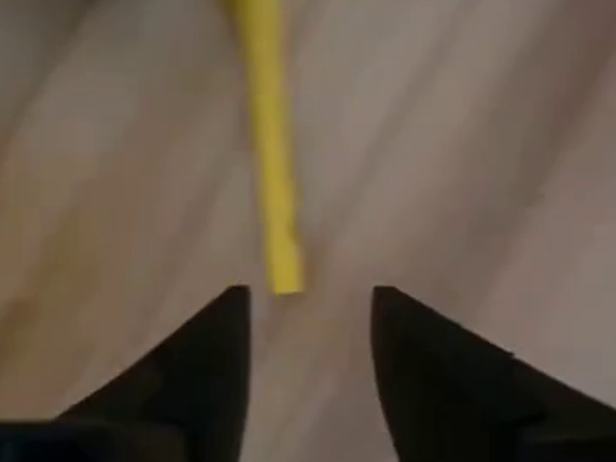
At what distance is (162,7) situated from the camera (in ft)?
0.511

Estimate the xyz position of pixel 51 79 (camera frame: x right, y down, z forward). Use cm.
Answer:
(-7.0, -4.1, 15.0)

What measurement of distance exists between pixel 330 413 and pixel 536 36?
12.9 cm

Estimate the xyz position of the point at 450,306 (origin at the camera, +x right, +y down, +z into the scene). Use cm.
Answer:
(4.1, 2.2, 17.1)

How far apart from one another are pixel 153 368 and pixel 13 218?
100 millimetres

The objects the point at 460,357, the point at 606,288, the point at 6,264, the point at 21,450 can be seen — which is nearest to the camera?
the point at 21,450

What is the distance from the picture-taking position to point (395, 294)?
0.102 metres

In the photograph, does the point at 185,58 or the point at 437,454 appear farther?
the point at 185,58

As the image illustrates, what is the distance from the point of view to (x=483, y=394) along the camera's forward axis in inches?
2.64

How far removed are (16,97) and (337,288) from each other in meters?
0.104

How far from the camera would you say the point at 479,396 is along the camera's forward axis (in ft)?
0.220

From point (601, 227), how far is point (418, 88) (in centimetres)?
7.1

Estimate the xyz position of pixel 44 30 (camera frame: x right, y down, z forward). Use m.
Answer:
(-0.072, -0.055, 0.149)

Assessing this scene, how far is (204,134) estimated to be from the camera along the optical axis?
0.518 ft

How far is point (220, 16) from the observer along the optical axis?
0.159m

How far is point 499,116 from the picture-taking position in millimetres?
175

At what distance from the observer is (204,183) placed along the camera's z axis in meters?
0.158

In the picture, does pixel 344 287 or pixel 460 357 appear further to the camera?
pixel 344 287

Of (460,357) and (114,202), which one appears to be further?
(114,202)

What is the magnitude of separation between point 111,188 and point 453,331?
0.104 metres

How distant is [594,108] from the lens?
0.181 m

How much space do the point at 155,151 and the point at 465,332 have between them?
103mm

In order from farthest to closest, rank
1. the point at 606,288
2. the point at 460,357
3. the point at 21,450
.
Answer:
the point at 606,288, the point at 460,357, the point at 21,450
